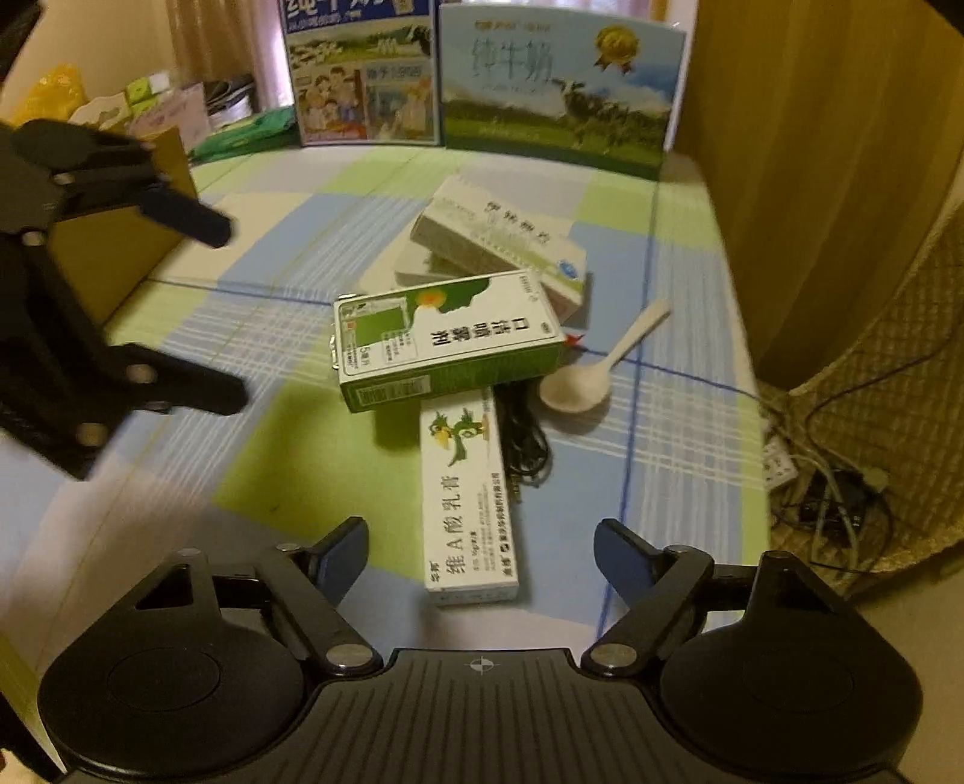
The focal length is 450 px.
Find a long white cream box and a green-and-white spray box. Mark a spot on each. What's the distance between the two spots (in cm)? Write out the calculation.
Long white cream box: at (470, 501), depth ≈ 20.5 cm
Green-and-white spray box: at (446, 344), depth ≈ 22.2 cm
Difference across the image ≈ 7.6 cm
Depth difference = 22.2 - 20.5 = 1.7 cm
Total distance = √(difference across the image² + depth difference²) = √(7.6² + 1.7²) = 7.8 cm
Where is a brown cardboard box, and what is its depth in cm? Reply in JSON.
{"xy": [121, 242], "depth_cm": 32.2}
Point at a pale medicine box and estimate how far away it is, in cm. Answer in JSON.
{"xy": [500, 242], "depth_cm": 28.5}
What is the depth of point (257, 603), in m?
0.08
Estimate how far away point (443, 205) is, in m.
0.28
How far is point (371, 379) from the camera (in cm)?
21.4
